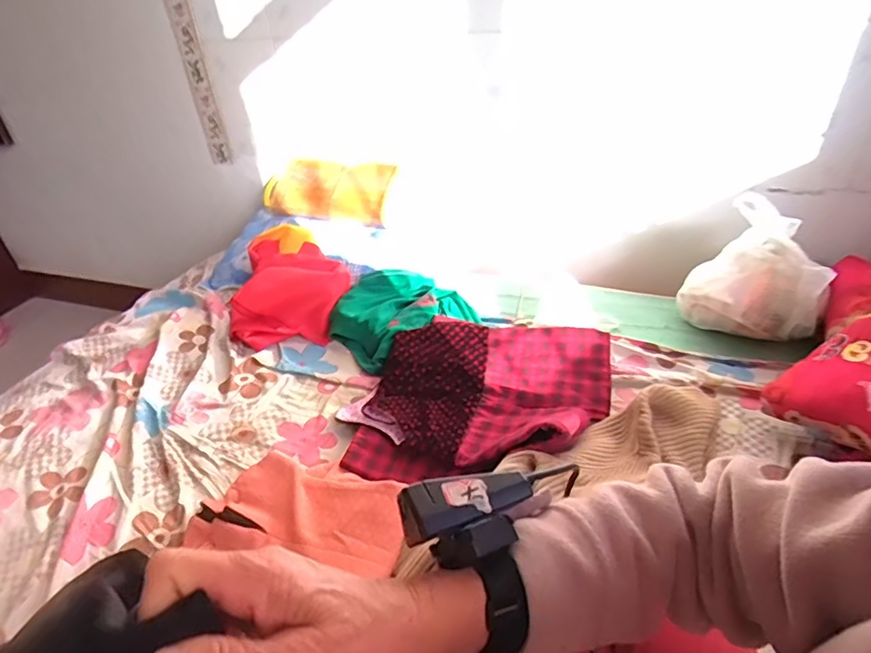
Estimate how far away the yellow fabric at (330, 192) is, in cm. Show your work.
Edge pixels: (266, 182), (385, 198)
Physical size ≈ 28.8 cm
Apparent size = √((385 − 266)² + (198 − 182)²) = 120 px
Focal length ≈ 540 px
Depth = focal length × physical size ÷ apparent size = 540 × 28.8 ÷ 120 = 129.6 cm
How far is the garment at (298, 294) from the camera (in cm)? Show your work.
Edge pixels: (286, 224), (286, 339)
Physical size ≈ 24.7 cm
Apparent size = 339 − 224 = 115 px
Depth = focal length × physical size ÷ apparent size = 540 × 24.7 ÷ 115 = 116.0 cm
